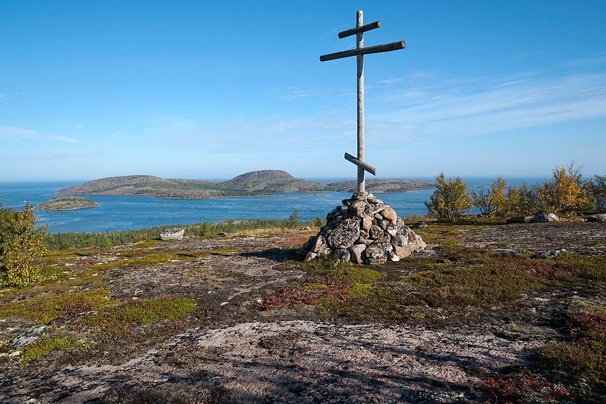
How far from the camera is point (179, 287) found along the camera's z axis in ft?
56.3

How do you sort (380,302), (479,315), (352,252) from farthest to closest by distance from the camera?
1. (352,252)
2. (380,302)
3. (479,315)

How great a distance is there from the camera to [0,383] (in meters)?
8.27

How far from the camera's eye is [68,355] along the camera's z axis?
9669 mm

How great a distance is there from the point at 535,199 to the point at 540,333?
50.3 m

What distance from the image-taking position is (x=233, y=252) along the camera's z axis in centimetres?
2827

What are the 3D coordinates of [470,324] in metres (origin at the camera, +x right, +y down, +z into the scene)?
(5.73, 4.21, 10.51)

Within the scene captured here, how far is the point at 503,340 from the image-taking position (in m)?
9.16

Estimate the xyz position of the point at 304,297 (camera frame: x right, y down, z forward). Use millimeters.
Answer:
(51, 4504, 14354)

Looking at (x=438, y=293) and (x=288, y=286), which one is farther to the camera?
(x=288, y=286)

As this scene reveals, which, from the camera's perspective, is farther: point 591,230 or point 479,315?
point 591,230

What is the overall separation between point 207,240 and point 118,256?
1206 cm

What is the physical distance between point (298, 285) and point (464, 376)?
9.97 m

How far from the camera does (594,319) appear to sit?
388 inches

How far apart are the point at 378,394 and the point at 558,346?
555 centimetres

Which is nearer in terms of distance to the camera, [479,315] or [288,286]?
[479,315]

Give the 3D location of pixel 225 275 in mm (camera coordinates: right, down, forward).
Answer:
(-4962, 4709, 19440)

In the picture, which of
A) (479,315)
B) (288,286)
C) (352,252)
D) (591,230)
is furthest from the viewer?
(591,230)

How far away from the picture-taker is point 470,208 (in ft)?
146

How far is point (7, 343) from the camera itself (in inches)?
419

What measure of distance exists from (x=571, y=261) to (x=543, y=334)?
36.9 feet

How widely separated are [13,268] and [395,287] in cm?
2291

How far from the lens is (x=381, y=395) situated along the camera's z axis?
265 inches
